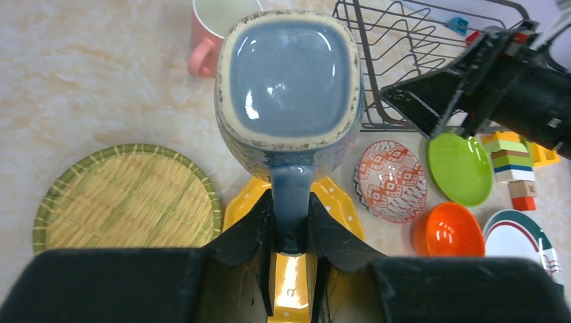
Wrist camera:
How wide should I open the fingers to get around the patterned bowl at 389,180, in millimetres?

111 mm

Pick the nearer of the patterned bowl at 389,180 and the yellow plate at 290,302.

the yellow plate

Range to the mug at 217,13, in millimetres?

348 mm

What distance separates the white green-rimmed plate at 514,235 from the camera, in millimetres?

528 mm

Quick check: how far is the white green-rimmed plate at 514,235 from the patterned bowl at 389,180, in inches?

11.4 in

